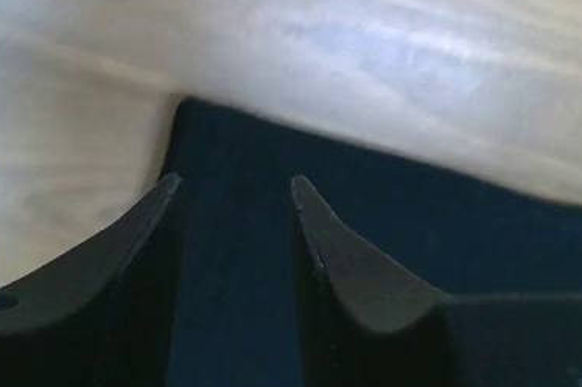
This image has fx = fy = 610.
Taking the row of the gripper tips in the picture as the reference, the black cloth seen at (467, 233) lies below it.
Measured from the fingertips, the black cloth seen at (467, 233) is 130mm away.
